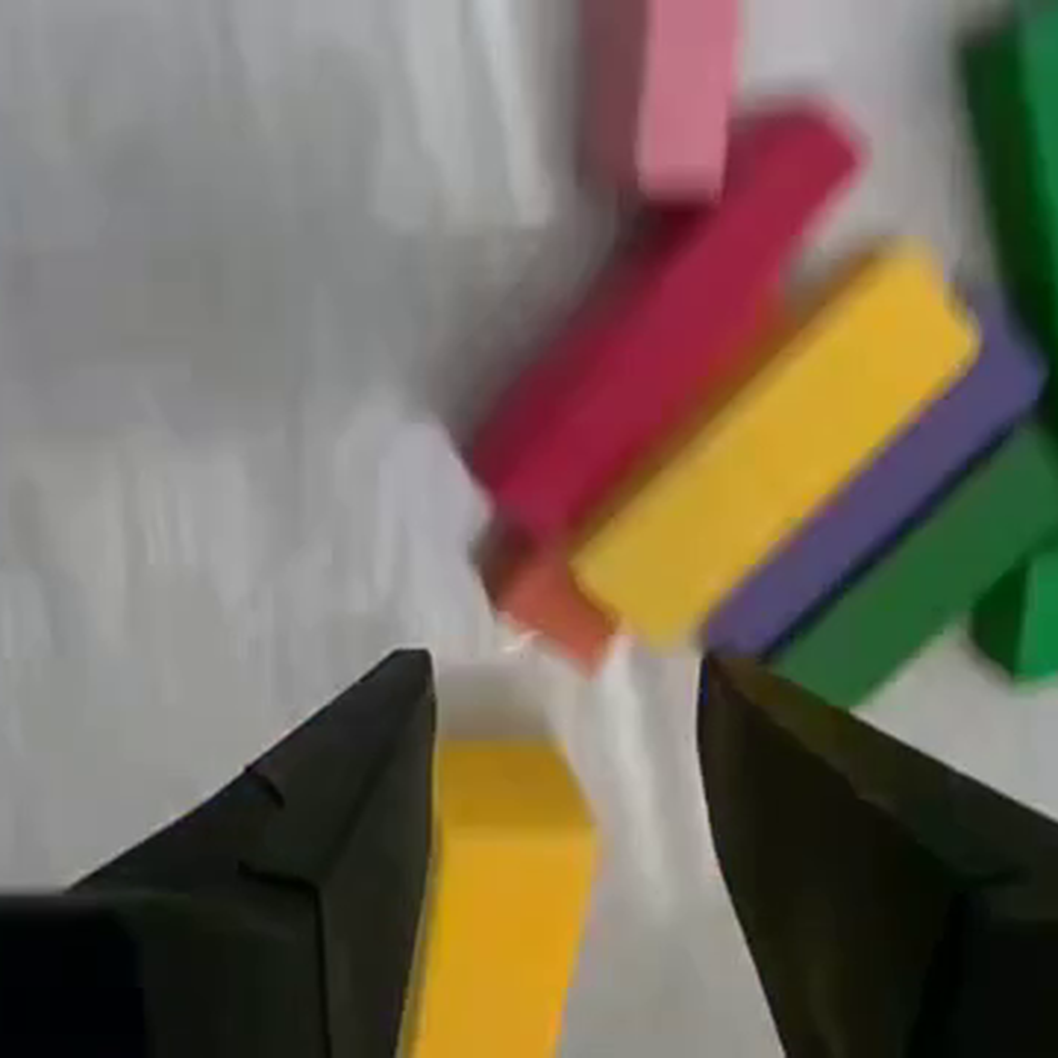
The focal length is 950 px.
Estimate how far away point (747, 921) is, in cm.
8.9
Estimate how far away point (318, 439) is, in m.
0.163
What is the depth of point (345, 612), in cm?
17.6
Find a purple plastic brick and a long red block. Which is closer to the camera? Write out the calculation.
Purple plastic brick: pixel (991, 398), depth: about 17.1 cm
Long red block: pixel (653, 348), depth: about 14.5 cm
Depths: 14.5 < 17.1
Closer to the camera: long red block
